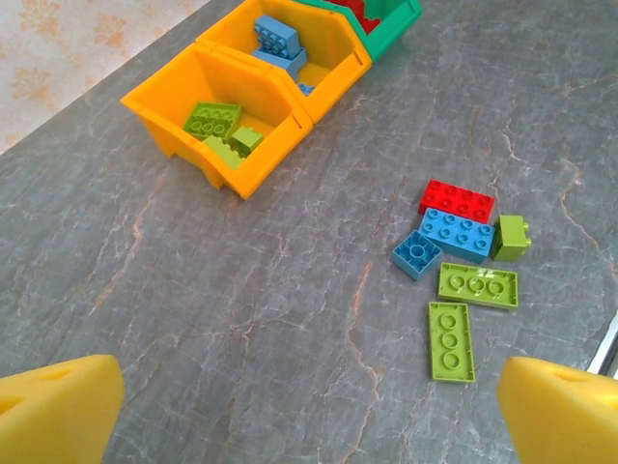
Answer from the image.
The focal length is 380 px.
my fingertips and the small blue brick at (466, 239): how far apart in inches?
Approx. 11.5 inches
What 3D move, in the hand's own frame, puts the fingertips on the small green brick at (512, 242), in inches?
Right: 6.9 inches, then down: 3.0 inches, then forward: 8.8 inches
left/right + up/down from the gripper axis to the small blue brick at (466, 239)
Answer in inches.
Right: 5.6 inches, then down: 3.3 inches
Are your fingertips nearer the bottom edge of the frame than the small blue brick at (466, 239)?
Yes
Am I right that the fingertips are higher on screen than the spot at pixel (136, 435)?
Yes
